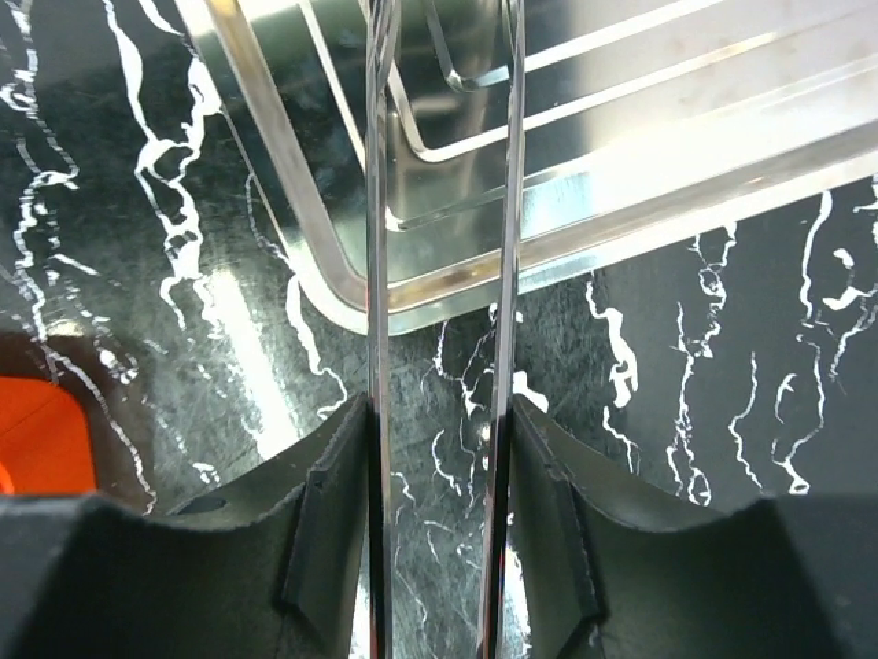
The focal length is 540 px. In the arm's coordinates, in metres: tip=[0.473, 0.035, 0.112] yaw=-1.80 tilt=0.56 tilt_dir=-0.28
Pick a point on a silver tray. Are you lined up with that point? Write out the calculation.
Silver tray: pixel (683, 117)
Where the gripper would land: (433, 316)
Offset right in the image ≈ 0.105 m
Offset up in the image ≈ 0.083 m
Image right, in the arm's axes = (cos(yaw), sin(yaw)) = (cos(-1.80), sin(-1.80)) = (-0.227, -0.974)
Image up, in the arm's axes = (-sin(yaw), cos(yaw)) = (0.974, -0.227)
Move = offset right * image right + offset up * image up = 0.105 * (-0.227, -0.974) + 0.083 * (0.974, -0.227) = (0.057, -0.121) m
New position = tip + move = (0.473, 0.035) + (0.057, -0.121) = (0.530, -0.086) m
Distance to move = sqrt(0.057^2 + (-0.121)^2) = 0.134 m
Lined up (within 0.02 m)? 0.134 >= 0.02, so no
